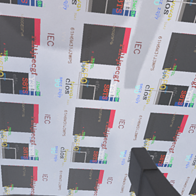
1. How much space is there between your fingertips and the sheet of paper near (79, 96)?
Distance is 51 mm.
